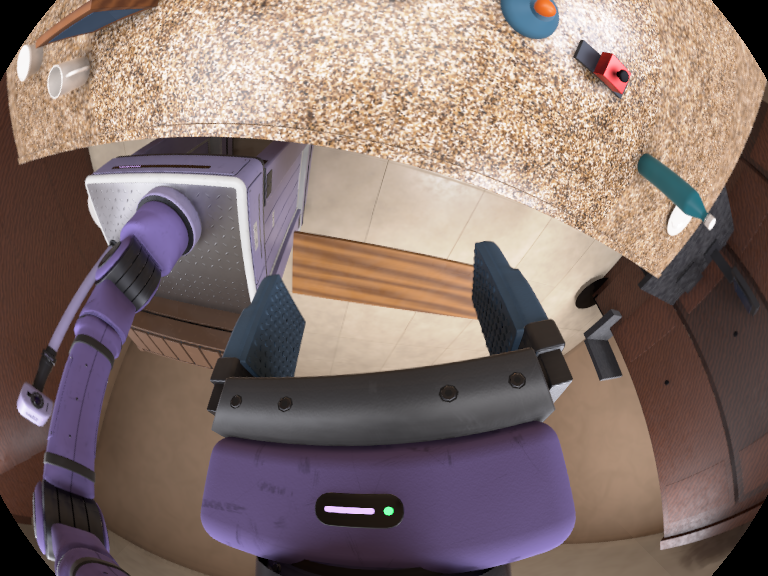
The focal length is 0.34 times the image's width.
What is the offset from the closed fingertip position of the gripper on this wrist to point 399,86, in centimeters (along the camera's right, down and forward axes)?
(2.9, -35.1, 23.4)

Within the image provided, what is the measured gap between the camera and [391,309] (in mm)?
2344

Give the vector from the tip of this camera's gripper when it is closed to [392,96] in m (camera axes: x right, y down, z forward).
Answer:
(0.017, -0.338, 0.248)

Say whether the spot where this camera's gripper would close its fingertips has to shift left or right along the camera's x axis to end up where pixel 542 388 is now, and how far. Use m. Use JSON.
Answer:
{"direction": "right", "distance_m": 0.041}

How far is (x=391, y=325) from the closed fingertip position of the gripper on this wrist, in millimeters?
2434

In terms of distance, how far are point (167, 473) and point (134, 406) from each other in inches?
43.83

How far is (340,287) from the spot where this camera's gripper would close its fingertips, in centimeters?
59.9

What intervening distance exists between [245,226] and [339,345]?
7.917 feet

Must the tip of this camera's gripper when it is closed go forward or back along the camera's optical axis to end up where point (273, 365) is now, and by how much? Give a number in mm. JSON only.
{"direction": "back", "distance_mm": 26}

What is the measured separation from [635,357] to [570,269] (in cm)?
107.3

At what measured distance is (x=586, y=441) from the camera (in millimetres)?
2532

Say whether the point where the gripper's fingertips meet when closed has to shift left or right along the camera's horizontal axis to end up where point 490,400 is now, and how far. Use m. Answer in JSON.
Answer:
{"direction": "right", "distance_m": 0.027}

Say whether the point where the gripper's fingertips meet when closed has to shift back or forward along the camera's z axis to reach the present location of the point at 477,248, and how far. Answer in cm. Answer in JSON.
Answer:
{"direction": "back", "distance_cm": 2.1}

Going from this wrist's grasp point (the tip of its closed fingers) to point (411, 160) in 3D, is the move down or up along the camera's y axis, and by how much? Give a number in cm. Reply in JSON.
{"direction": "up", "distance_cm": 25.0}

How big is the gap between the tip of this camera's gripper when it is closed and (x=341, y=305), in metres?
2.188

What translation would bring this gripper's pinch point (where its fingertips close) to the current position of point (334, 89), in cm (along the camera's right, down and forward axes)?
(-8.5, -34.8, 23.3)

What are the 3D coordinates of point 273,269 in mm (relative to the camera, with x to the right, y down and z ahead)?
(-453, -76, 1011)

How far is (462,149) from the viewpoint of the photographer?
457 mm

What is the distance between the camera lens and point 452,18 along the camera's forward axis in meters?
0.261

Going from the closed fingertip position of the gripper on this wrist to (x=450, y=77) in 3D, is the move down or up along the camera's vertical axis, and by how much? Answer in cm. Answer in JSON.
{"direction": "up", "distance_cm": 37.0}
